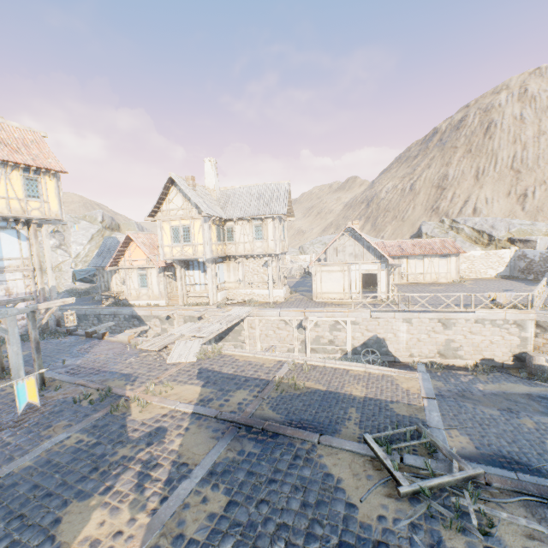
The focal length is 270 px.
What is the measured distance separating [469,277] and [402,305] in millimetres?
17178

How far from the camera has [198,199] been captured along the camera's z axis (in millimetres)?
19750

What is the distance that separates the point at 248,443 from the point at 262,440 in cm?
33

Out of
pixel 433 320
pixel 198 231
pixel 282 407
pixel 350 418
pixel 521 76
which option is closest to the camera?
pixel 350 418

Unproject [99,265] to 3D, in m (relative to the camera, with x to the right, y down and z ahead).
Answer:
(-17.17, -0.80, 27.00)

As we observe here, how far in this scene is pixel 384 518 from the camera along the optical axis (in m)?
4.59

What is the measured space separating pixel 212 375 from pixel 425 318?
44.9 feet

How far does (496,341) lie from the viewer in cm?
1645

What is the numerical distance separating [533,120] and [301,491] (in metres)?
89.1

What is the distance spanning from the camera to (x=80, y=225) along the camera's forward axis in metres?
47.2

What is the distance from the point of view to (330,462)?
581 cm

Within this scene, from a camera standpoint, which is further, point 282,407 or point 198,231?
point 198,231

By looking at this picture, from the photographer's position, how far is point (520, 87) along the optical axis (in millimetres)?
71188

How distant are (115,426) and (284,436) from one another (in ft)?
15.1

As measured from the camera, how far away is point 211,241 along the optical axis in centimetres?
2030

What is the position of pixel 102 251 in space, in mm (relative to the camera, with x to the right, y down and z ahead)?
(-17740, -2345, 28312)

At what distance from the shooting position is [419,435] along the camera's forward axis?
654cm

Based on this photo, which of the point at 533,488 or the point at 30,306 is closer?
the point at 533,488

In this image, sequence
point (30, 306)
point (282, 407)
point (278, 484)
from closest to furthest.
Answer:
1. point (278, 484)
2. point (282, 407)
3. point (30, 306)

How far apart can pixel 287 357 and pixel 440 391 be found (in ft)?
29.4

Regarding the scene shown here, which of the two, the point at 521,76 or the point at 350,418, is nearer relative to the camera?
the point at 350,418

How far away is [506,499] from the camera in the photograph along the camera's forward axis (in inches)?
187

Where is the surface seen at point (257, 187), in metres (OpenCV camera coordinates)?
(-1.44, -7.52, 23.70)
